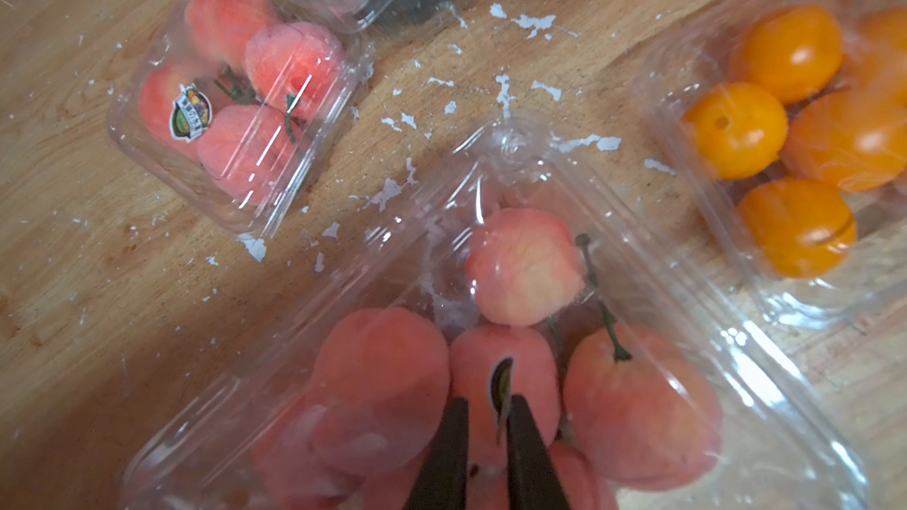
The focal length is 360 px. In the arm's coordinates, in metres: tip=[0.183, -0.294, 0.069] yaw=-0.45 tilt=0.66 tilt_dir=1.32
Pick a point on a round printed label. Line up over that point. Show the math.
Round printed label: pixel (188, 113)
Spot straight below the gripper: (487, 403)
Gap right in the picture ≈ -0.136 m
Gap up in the picture ≈ 0.102 m
Picture right, in the arm's axes = (cos(yaw), sin(yaw)) = (cos(-0.45), sin(-0.45)) = (0.900, -0.435)
Picture up, in the arm's axes = (-sin(yaw), cos(yaw)) = (0.435, 0.900)
Move = gap right × picture right + gap up × picture up = -0.136 × (0.900, -0.435) + 0.102 × (0.435, 0.900) = (-0.078, 0.151) m
Target = tip + move = (0.183, -0.294) + (-0.078, 0.151) = (0.105, -0.143) m
Distance to move = √((-0.078)² + 0.151²) = 0.170 m
Lined up already (within 0.02 m)? 0.170 ≥ 0.02, so no
